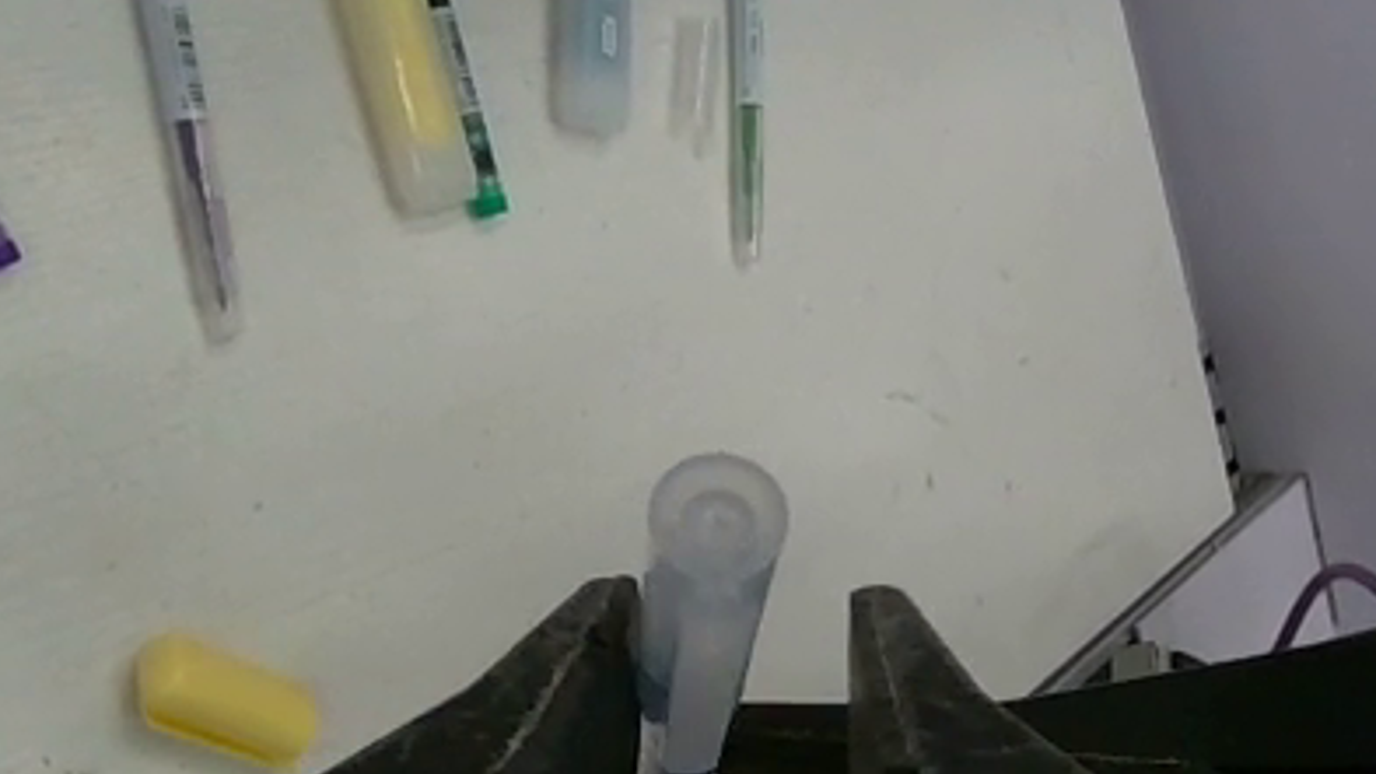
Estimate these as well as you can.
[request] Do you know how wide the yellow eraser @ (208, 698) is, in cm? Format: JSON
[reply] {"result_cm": 2.0}
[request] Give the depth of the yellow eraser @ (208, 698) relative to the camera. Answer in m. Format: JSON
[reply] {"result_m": 0.317}
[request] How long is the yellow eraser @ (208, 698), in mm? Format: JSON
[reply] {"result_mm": 43}
